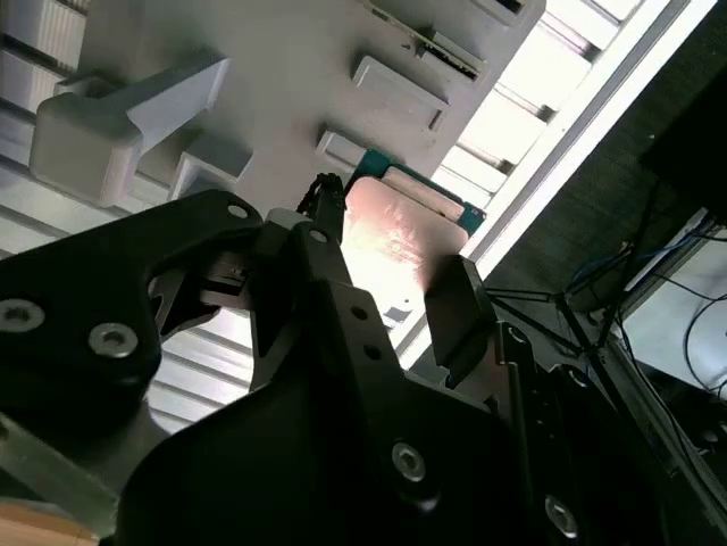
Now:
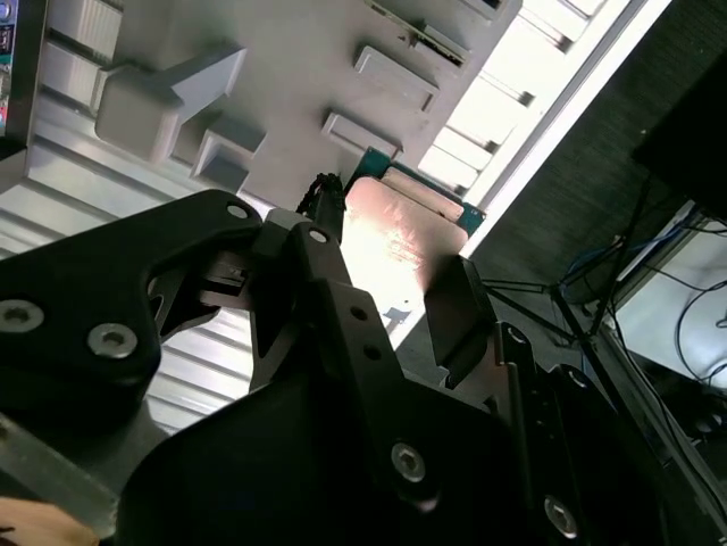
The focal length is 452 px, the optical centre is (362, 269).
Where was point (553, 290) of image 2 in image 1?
[559, 299]
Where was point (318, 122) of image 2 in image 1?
[311, 140]
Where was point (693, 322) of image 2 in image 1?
[702, 332]
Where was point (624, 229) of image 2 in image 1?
[631, 234]
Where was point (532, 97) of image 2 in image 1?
[552, 112]
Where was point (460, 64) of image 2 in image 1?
[474, 77]
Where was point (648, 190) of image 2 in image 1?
[656, 196]
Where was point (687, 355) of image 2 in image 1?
[696, 365]
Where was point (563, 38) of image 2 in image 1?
[590, 46]
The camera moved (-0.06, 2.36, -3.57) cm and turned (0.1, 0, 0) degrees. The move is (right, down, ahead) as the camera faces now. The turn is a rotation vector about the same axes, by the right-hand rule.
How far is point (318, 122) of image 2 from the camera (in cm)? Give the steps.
Same point in image 1: (311, 140)
Lens distortion: small
With the camera's turn undone = (311, 140) rotated by (-0.1, 0, 0) degrees = (311, 141)
Shift in y = 141 − 122 = 19 px
Pixels from centre = 141 − 269 = -128 px
Depth = (focal length × move down − pixels from centre × move ahead) / shift = (452 × 2.36 − (-128) × (-3.57)) / 19 = (1066.72 − 456.96) / 19 = 609.76 / 19 = 32.1 cm
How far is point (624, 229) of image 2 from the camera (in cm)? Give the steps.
Same point in image 1: (631, 234)
Lens distortion: small
With the camera's turn undone = (631, 234) rotated by (-0.1, 0, 0) degrees = (631, 235)
Shift in x = 631 − 624 = 7 px, too small to triangulate
Estimated depth ≈ 131.4 cm
